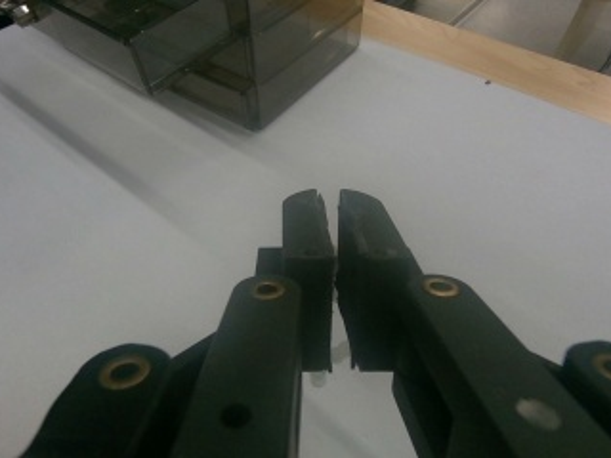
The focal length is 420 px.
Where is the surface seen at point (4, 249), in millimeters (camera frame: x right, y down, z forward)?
(-176, 12, 239)

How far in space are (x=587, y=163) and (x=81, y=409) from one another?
312 millimetres

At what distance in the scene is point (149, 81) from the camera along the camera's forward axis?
8.23 inches

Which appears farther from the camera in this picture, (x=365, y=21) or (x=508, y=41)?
(x=508, y=41)

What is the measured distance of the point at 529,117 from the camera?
301mm

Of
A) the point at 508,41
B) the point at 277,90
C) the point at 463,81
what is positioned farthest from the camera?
the point at 508,41

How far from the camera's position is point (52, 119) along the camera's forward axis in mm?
312

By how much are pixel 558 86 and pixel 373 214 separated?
35.2 centimetres

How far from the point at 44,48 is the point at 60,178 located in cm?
18.3

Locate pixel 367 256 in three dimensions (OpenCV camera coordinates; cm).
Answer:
(1.2, 0.5, 7.9)

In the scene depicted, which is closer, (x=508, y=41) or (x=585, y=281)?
(x=585, y=281)

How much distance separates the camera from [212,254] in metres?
0.23

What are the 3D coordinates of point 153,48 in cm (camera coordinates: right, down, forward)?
(-7.5, -8.9, 20.2)

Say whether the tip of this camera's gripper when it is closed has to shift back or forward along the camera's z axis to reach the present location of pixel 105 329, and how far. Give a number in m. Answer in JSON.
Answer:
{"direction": "forward", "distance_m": 0.095}

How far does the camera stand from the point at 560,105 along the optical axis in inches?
13.45

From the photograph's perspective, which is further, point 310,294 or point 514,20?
point 514,20

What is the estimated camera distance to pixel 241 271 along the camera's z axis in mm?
227

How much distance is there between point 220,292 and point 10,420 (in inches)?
4.24

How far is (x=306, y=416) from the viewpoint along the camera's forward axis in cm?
18.3

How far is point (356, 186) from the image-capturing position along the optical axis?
0.26 m

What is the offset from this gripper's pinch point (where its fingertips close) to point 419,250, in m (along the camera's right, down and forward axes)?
(0.055, 0.006, 0.116)

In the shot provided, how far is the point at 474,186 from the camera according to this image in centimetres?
26.2

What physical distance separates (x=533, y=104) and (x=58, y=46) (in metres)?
0.41

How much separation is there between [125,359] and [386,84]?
12.26 inches

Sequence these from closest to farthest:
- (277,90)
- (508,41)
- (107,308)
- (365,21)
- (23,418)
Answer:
(23,418) → (107,308) → (277,90) → (365,21) → (508,41)

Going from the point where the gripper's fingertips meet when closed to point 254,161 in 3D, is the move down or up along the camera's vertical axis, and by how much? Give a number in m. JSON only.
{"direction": "up", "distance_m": 0.052}

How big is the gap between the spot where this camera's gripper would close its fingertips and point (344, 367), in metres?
0.10
